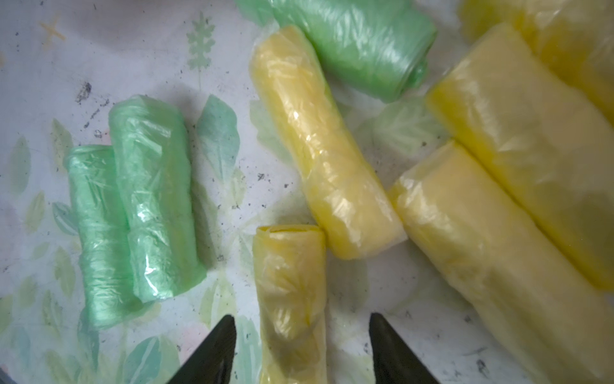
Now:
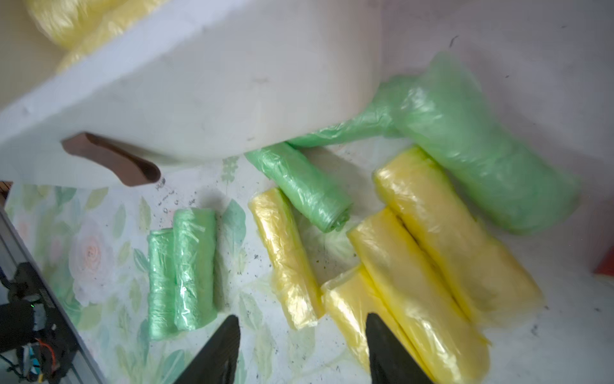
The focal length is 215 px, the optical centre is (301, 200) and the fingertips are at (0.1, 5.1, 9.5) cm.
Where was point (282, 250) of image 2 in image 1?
[324, 128]
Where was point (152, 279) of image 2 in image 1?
[84, 229]
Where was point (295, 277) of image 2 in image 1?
[353, 170]
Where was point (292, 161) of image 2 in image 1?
out of view
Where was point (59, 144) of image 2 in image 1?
out of view
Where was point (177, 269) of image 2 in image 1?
[128, 203]
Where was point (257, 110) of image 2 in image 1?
out of view
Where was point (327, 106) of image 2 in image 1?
out of view
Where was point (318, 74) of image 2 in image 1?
out of view
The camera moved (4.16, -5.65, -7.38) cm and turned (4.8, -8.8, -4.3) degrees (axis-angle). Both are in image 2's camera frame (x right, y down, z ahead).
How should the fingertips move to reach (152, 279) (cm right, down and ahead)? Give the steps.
Match in image 1: (84, 229)
Lens distortion: small, but non-square pixels can throw off triangulation
Estimated depth: about 22.0 cm
Right of the camera: about -15.2 cm
Down from the camera: about 7.6 cm
Offset = (right, down, depth) - fingertips = (-15.2, 7.6, 22.0) - (0.1, 5.1, 9.5) = (-15.3, 2.5, 12.5) cm
If I closed now, would that point be between the fingertips? no
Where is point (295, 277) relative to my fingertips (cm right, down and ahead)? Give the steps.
Match in image 1: (353, 170)
Lens distortion: small
Corrected for the turn = (353, 170) rotated by (-4.8, 8.8, 4.3) degrees = (391, 193)
Shift in x = 391 - 295 = 96 px
Pixels from centre = 391 - 301 = 90 px
Depth = (focal length * move right - pixels from centre * move ahead) / shift = (215 * 4.16 - 90 * (-7.38)) / 96 = (894.4 - (-664.2)) / 96 = 1558.6 / 96 = 16.2 cm
Right of the camera: about -0.5 cm
Down from the camera: about 5.4 cm
Offset = (right, down, depth) - fingertips = (-0.5, 5.4, 16.2) - (0.1, 5.1, 9.5) = (-0.6, 0.3, 6.7) cm
If I closed now, would that point be between the fingertips? no
